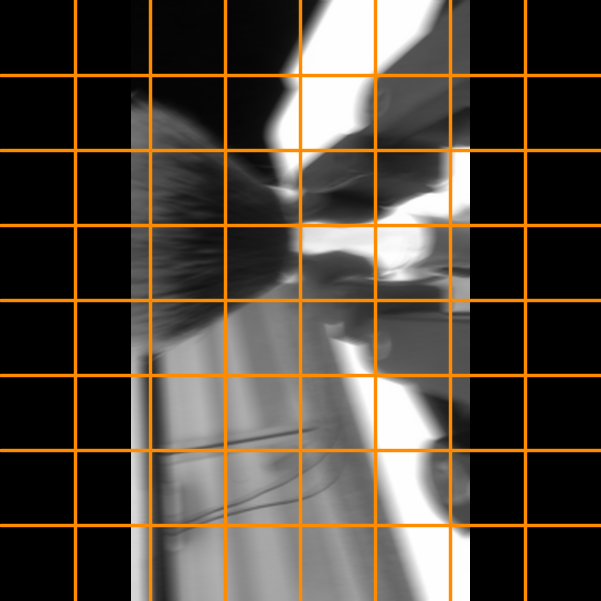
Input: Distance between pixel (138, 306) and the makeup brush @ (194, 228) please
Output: 0.017 m.
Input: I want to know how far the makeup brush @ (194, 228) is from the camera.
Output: 0.065 m.
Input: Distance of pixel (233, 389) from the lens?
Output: 1.470 m.
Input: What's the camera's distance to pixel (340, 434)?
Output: 1.420 m.
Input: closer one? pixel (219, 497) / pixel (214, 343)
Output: Pixel (219, 497).
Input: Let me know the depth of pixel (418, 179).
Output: 0.079 m.
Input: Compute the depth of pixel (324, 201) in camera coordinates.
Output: 0.085 m.
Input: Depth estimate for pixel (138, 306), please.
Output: 0.064 m.
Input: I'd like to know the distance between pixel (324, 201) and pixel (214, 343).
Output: 1.517 m.
